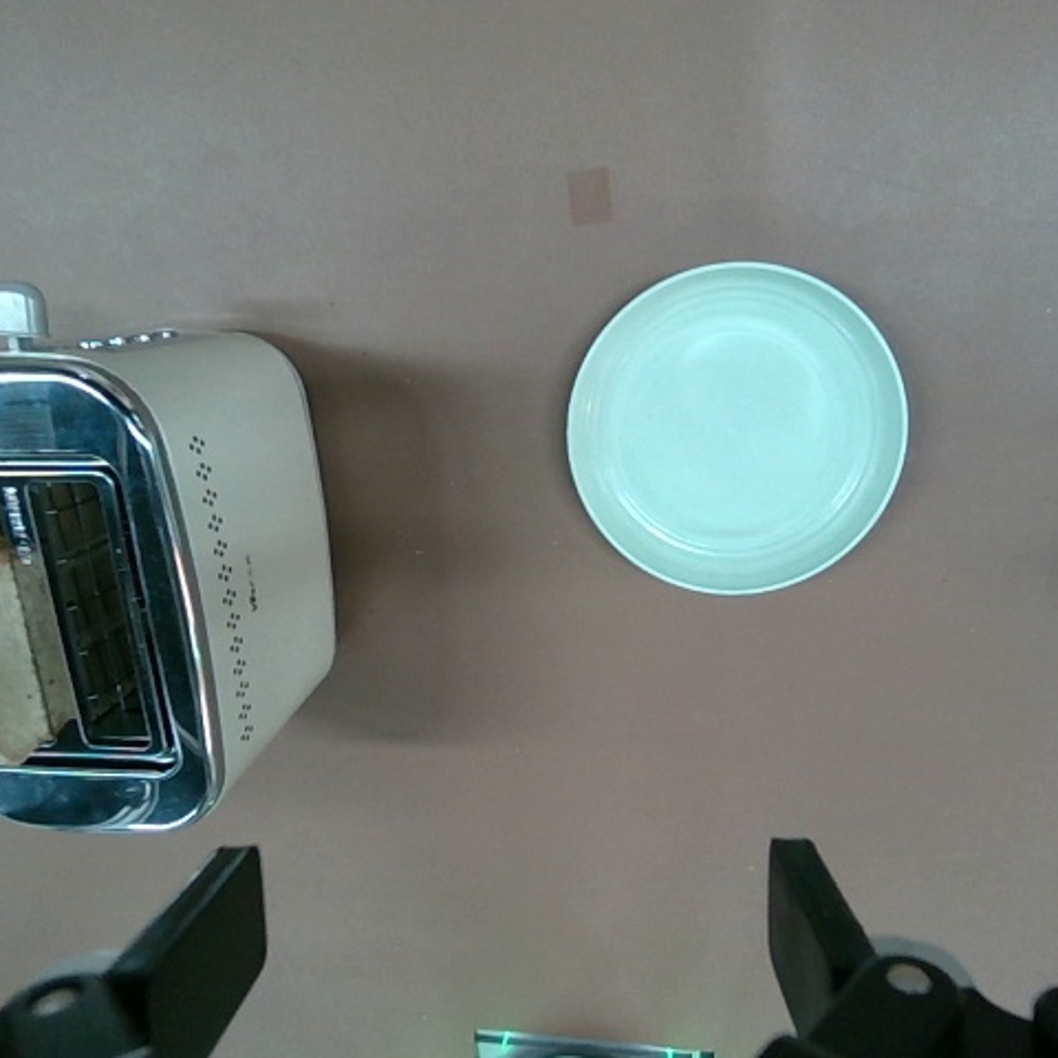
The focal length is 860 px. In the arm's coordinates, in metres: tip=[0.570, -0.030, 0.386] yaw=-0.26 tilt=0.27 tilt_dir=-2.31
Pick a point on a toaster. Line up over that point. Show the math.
Toaster: pixel (109, 578)
Spot straight below the gripper: (634, 439)
Error right in the picture ≈ -0.257 m
Error up in the picture ≈ -0.040 m
Picture right, in the arm's axes = (cos(yaw), sin(yaw)) = (cos(-0.26), sin(-0.26)) = (0.966, -0.257)
Picture up, in the arm's axes = (-sin(yaw), cos(yaw)) = (0.257, 0.966)
Move = error right · picture right + error up · picture up = -0.257 · (0.966, -0.257) + (-0.040) · (0.257, 0.966) = (-0.259, 0.027) m
New position = tip + move = (0.570, -0.030) + (-0.259, 0.027) = (0.311, -0.003) m
Length of the move = √((-0.259)² + 0.027²) = 0.260 m
Lined up already (within 0.02 m)? 0.260 ≥ 0.02, so no
